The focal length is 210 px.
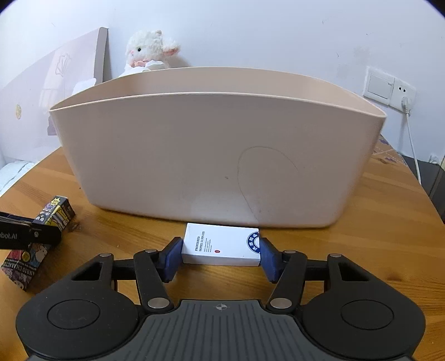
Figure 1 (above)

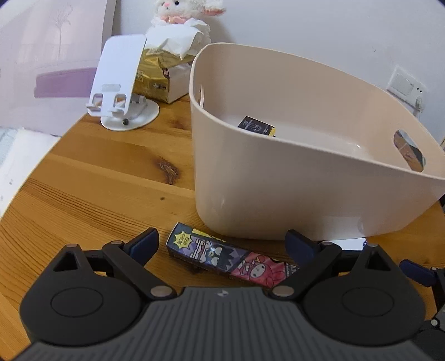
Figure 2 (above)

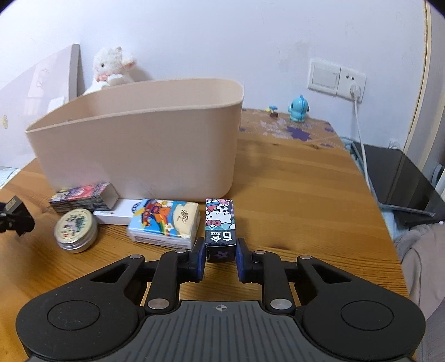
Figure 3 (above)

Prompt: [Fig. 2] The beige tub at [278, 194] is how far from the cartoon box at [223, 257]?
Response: 63mm

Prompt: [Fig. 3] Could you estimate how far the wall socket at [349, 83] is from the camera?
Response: 432mm

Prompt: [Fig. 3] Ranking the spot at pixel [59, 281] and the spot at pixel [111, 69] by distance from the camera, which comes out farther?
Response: the spot at pixel [111, 69]

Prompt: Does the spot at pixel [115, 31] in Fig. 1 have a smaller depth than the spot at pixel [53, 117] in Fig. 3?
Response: nope

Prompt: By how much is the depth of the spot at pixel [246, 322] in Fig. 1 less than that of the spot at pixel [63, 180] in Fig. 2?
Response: 141mm

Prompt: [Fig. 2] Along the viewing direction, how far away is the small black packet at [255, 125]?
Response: 235mm

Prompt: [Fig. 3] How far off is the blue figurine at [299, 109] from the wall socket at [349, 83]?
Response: 184mm

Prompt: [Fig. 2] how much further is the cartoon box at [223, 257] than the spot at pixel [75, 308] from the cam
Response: 100mm

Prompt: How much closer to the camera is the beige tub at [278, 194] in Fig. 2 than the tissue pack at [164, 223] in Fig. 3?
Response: 80mm

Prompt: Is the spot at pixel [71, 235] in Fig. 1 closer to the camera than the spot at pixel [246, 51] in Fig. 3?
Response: yep

